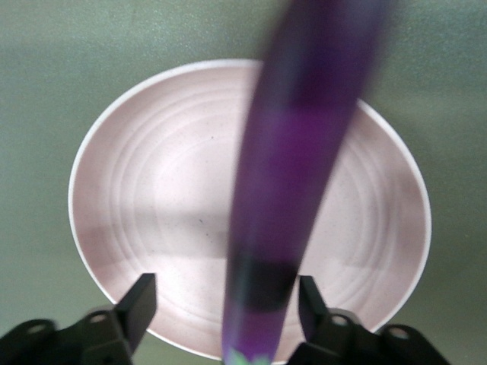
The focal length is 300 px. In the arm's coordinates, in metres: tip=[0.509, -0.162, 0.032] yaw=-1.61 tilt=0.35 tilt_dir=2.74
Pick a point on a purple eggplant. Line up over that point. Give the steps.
Purple eggplant: at (304, 166)
Spot straight below the gripper: (229, 290)
Offset right in the image ≈ 0.039 m
Offset up in the image ≈ 0.075 m
Image right, in the arm's axes = (cos(yaw), sin(yaw)) = (cos(-1.61), sin(-1.61)) = (-0.039, -0.999)
Image up, in the arm's axes = (-sin(yaw), cos(yaw)) = (0.999, -0.039)
Move = offset right * image right + offset up * image up = 0.039 * (-0.039, -0.999) + 0.075 * (0.999, -0.039) = (0.073, -0.042) m
Target = tip + move = (0.509, -0.162) + (0.073, -0.042) = (0.582, -0.204) m
Distance to move = sqrt(0.073^2 + (-0.042)^2) = 0.084 m
Lined up before moving (within 0.02 m)? 0.084 >= 0.02, so no
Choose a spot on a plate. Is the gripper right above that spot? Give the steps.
Plate: at (152, 190)
Spot straight below the gripper: (229, 290)
Offset right in the image ≈ -0.050 m
Offset up in the image ≈ 0.049 m
Image right, in the arm's axes = (cos(yaw), sin(yaw)) = (cos(-1.61), sin(-1.61)) = (-0.039, -0.999)
Image up, in the arm's axes = (-sin(yaw), cos(yaw)) = (0.999, -0.039)
Move = offset right * image right + offset up * image up = -0.050 * (-0.039, -0.999) + 0.049 * (0.999, -0.039) = (0.051, 0.048) m
Target = tip + move = (0.509, -0.162) + (0.051, 0.048) = (0.560, -0.114) m
Distance to move = sqrt(0.051^2 + 0.048^2) = 0.070 m
Lined up (within 0.02 m)? 0.070 >= 0.02, so no
